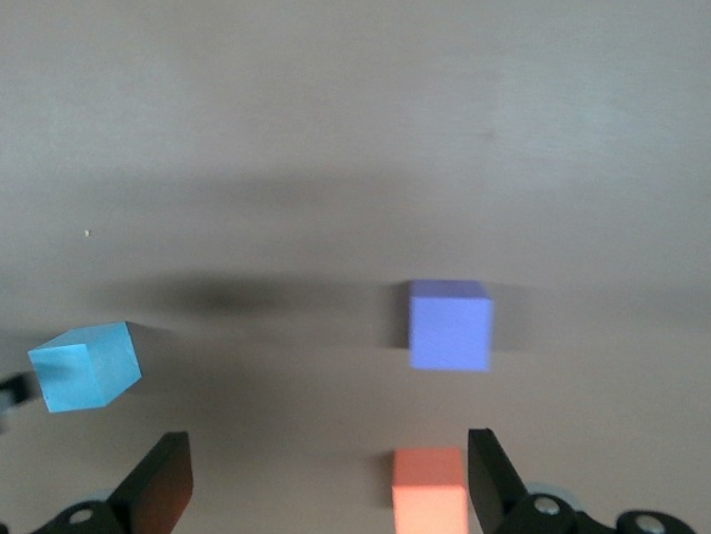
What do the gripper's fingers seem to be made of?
They look like black plastic or dark-coated metal.
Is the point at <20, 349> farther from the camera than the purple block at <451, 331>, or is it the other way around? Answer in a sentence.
I think the point at <20, 349>.
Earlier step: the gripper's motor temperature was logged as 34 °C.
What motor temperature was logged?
34 °C
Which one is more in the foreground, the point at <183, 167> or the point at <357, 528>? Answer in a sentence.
Pretty sure it's the point at <183, 167>.
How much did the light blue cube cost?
Can't tell from the photo.
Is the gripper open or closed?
It's open.
